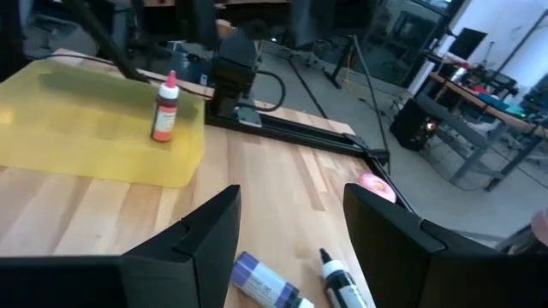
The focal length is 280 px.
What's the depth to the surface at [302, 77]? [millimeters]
4362
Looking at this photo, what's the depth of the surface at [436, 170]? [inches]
123.7
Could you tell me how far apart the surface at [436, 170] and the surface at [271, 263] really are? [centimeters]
334.7
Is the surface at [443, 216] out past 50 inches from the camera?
yep
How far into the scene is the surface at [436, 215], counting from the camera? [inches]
92.0
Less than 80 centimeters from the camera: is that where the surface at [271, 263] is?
yep
